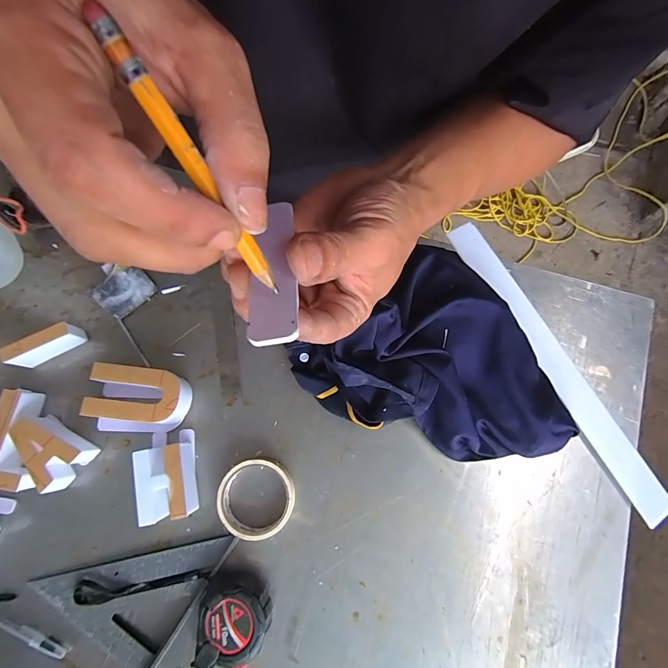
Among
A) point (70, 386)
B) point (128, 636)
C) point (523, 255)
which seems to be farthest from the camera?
point (523, 255)

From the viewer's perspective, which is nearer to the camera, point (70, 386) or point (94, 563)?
point (94, 563)

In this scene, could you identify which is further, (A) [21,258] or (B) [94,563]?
(A) [21,258]

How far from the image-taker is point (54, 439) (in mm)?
438

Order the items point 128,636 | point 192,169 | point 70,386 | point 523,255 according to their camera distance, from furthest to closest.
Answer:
point 523,255
point 70,386
point 128,636
point 192,169

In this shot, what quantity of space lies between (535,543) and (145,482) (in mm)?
479

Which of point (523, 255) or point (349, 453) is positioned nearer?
point (349, 453)

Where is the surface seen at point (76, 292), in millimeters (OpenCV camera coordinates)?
(-361, -57, 526)

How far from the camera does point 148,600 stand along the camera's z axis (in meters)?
0.429

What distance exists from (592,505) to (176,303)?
24.20 inches

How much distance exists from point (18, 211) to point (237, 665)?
62.1 centimetres

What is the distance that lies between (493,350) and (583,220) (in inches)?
56.65

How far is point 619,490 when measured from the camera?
0.465 metres

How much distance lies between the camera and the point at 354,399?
44.4 centimetres

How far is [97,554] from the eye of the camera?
1.472 feet

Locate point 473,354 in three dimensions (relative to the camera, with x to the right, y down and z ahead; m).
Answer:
(0.171, 0.026, 0.449)

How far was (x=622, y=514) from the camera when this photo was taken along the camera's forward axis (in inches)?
18.34

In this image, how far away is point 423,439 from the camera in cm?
48.2

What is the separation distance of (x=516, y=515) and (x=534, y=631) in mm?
128

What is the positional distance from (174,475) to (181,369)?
0.460 feet

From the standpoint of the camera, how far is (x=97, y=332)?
0.516 meters

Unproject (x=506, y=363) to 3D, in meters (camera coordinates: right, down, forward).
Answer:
(0.207, 0.036, 0.439)

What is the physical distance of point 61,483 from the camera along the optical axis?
46.1 cm
